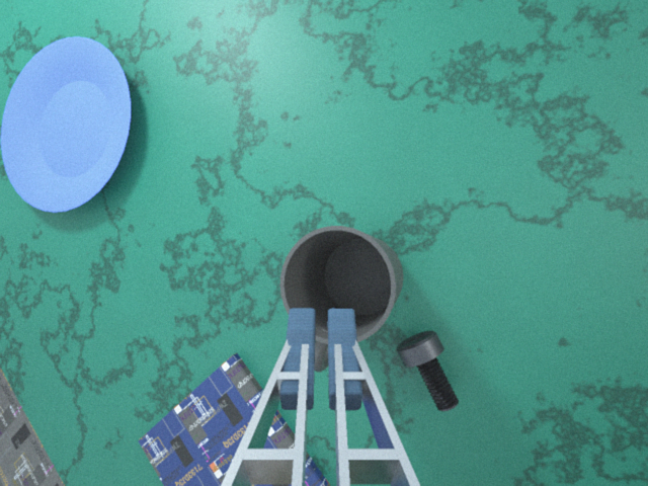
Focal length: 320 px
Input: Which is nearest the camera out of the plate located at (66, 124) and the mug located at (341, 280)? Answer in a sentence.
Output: Checking the plate located at (66, 124) against the mug located at (341, 280), the one with less depth is the mug.
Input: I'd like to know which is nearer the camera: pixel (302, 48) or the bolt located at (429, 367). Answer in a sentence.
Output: Of pixel (302, 48) and the bolt located at (429, 367), nearest the camera position is the bolt located at (429, 367).
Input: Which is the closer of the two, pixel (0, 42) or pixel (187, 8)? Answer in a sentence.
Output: Comparing pixel (0, 42) and pixel (187, 8), the smaller distance from the camera belongs to pixel (187, 8).
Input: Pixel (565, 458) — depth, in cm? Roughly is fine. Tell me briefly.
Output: The camera sees pixel (565, 458) at a depth of 26 cm.
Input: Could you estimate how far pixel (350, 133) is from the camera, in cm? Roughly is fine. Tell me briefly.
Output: The distance from the camera to pixel (350, 133) is 33 cm.
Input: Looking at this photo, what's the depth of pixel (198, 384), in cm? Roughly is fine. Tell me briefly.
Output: Along the camera's viewing axis, pixel (198, 384) is 37 cm out.
